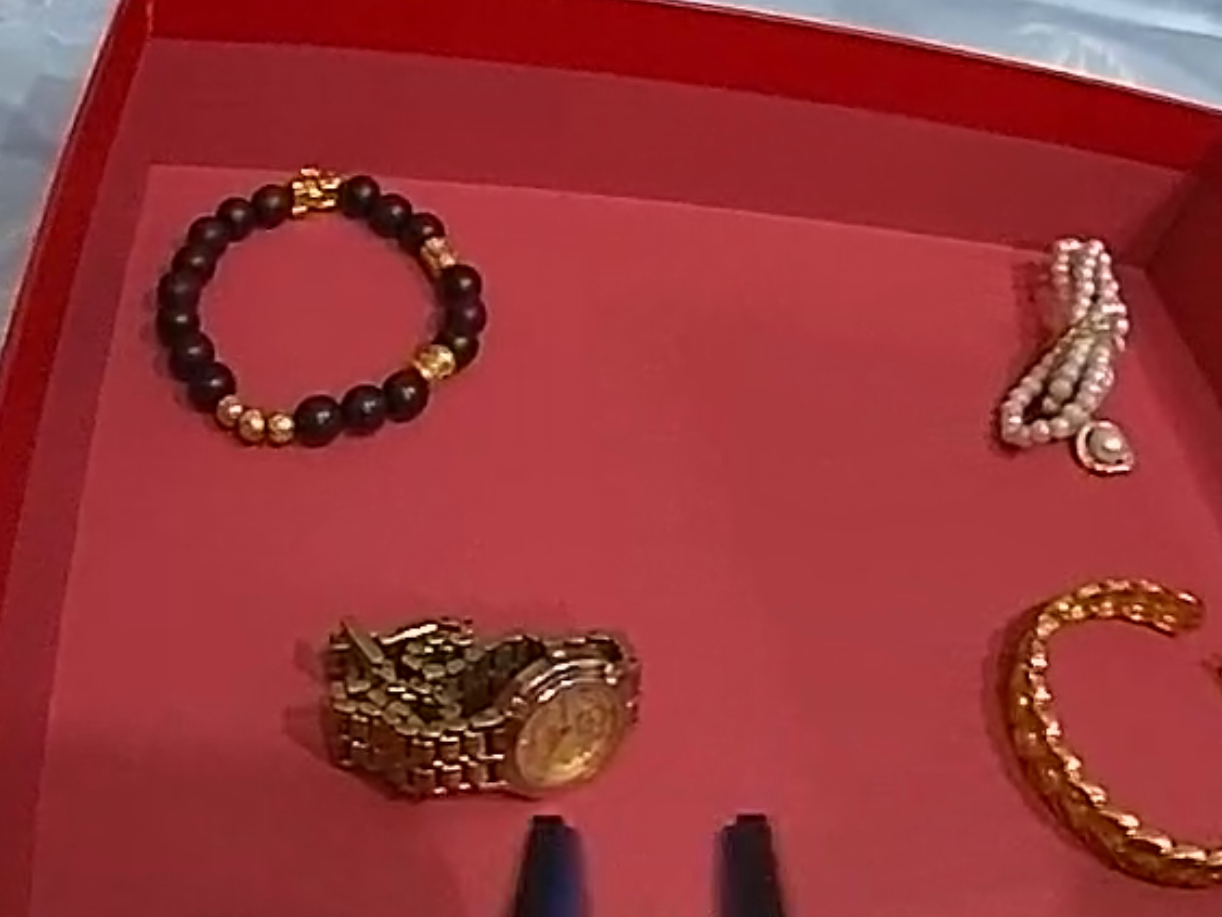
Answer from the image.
Ignoring left and right, is the watch near 436,707 up or down from the red tray near 761,248 in the picture?
down
Relative to the watch near 436,707, tell me if the red tray near 761,248 is right or left in the image.
right
Imagine the robot picked up the red tray near 761,248 and placed it at the watch near 436,707. Would it have moved the object closer to the camera or farther from the camera?
closer
Assess: is the watch near 436,707 too wide for a finger spread of 5 cm?
no
